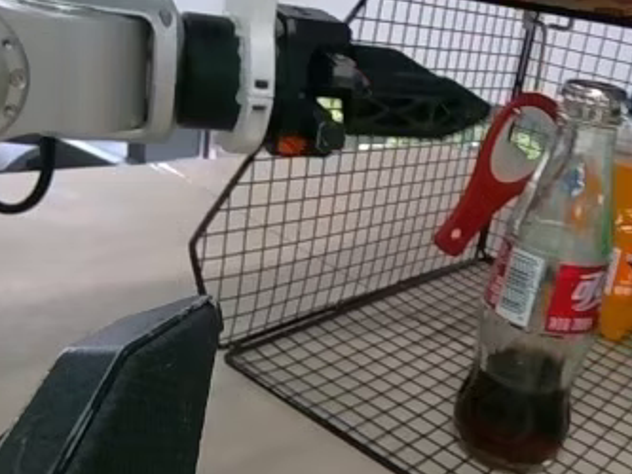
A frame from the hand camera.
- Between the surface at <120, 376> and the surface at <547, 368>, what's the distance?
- 0.265m or so.
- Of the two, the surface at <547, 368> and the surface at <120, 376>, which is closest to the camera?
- Pretty sure it's the surface at <120, 376>.
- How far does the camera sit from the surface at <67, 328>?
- Looks like 0.414m.
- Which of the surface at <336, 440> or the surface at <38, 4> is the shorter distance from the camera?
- the surface at <38, 4>
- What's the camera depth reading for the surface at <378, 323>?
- Around 0.453m.
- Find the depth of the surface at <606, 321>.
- 0.456m or so.
